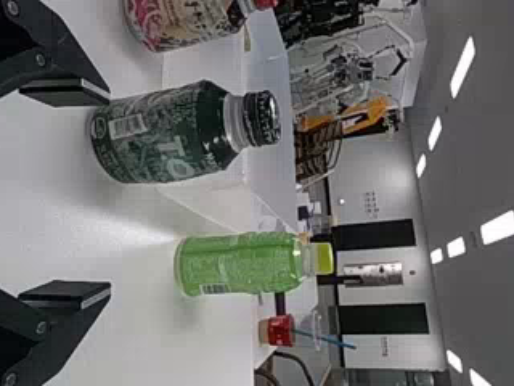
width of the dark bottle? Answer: 2.4 inches.
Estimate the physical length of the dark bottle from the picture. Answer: 5.4 inches.
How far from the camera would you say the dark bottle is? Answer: 9.0 inches.
